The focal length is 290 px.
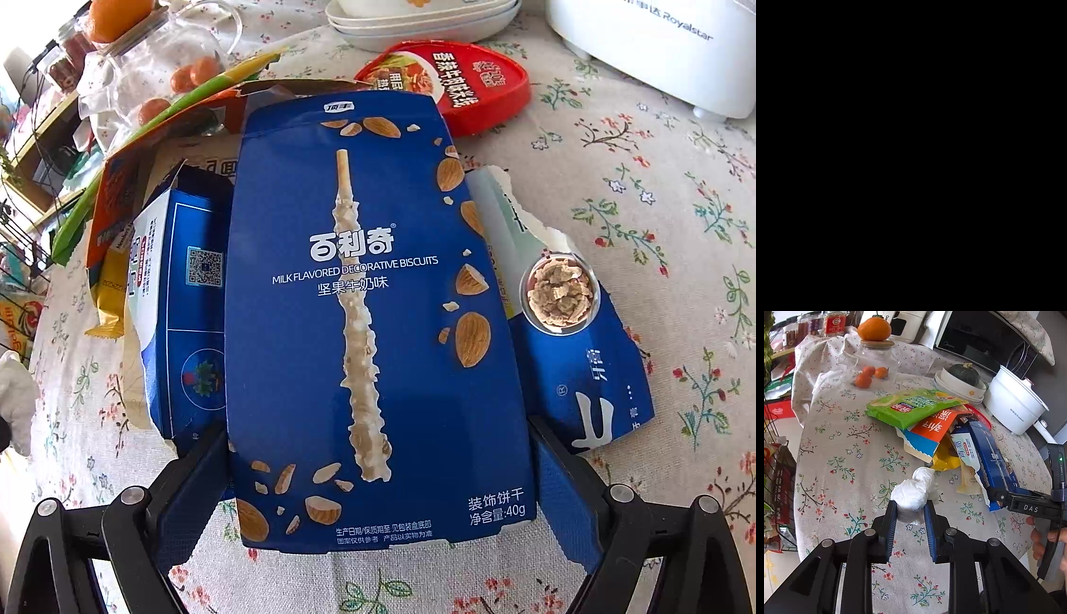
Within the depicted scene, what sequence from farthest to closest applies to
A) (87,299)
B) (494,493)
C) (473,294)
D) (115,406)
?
(87,299) > (115,406) > (473,294) > (494,493)

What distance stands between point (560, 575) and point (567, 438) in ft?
0.17

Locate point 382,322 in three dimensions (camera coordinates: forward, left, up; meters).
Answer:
(0.097, -0.001, -0.002)

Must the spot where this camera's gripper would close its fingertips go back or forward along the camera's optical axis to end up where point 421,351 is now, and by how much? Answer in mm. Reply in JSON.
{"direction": "back", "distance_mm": 36}

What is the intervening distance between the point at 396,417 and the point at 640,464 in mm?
95

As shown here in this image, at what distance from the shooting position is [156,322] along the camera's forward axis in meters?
0.10

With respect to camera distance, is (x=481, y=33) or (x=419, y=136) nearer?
(x=419, y=136)

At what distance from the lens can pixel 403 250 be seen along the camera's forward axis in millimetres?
104

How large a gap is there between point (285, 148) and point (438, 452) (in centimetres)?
12.0

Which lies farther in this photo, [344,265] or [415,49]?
[415,49]

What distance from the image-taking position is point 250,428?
85 mm

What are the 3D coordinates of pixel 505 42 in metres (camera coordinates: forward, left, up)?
(0.204, -0.109, 0.235)

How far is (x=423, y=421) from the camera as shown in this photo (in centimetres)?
8.6

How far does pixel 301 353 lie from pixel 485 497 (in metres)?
0.07

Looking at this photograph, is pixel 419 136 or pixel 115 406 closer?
pixel 419 136

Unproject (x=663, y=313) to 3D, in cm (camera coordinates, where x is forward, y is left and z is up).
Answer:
(10.5, -11.9, 0.1)

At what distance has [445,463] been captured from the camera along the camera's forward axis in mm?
82

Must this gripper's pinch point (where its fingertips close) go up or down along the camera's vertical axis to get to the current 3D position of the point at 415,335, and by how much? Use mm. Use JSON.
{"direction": "up", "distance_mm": 31}

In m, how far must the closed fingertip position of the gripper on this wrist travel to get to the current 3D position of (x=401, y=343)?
0.04

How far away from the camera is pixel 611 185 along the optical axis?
134 millimetres

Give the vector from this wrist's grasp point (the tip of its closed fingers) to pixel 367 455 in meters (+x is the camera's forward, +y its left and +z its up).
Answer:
(-0.046, 0.004, 0.000)

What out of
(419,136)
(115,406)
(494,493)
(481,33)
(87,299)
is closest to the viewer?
(494,493)

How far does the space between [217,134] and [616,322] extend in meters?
0.19

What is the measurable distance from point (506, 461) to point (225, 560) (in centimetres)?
12.4

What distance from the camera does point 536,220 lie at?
121 mm

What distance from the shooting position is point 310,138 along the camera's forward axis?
12.0cm

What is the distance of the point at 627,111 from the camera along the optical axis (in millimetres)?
151
